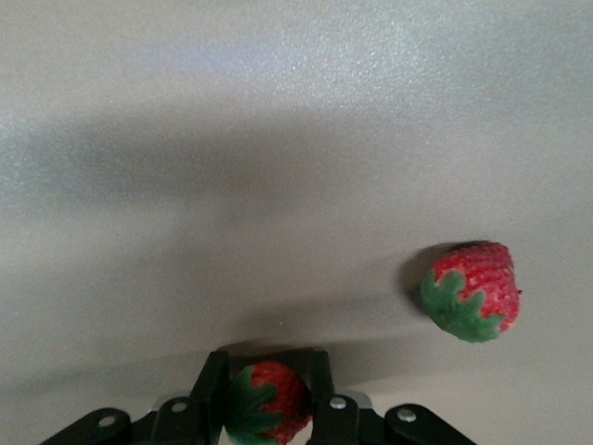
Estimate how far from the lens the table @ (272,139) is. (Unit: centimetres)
around 13 cm
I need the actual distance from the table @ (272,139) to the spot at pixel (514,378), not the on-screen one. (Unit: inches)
around 5 in
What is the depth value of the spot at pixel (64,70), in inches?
around 5 in
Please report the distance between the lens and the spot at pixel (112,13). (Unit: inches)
around 5 in
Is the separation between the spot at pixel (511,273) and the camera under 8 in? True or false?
true
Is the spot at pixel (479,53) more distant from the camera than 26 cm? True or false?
false
